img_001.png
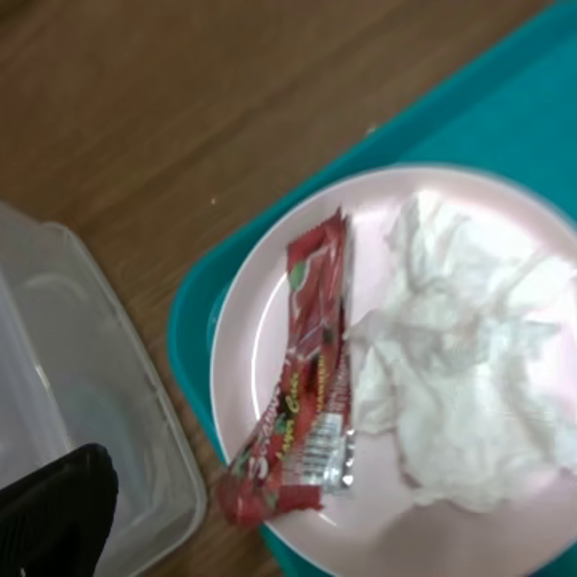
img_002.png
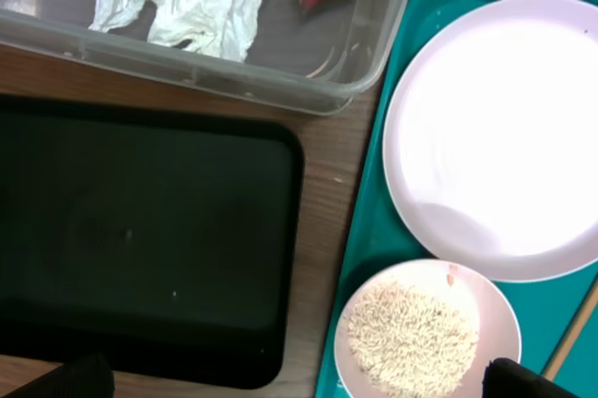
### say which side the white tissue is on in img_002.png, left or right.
left

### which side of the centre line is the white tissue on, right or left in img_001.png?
right

